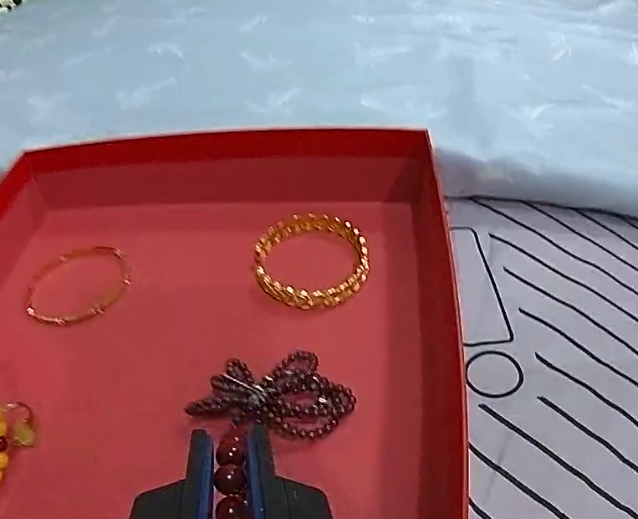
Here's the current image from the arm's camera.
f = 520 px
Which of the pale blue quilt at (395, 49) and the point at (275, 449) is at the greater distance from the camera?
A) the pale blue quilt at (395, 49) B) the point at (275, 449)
A) the pale blue quilt at (395, 49)
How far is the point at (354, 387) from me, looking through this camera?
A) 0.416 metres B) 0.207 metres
B) 0.207 metres
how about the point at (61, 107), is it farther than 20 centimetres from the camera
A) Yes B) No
A) Yes
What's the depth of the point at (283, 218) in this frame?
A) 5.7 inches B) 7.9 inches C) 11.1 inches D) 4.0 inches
C) 11.1 inches
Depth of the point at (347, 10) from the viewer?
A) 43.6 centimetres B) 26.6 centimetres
A) 43.6 centimetres
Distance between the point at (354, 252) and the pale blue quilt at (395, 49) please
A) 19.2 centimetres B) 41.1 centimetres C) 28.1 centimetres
A) 19.2 centimetres
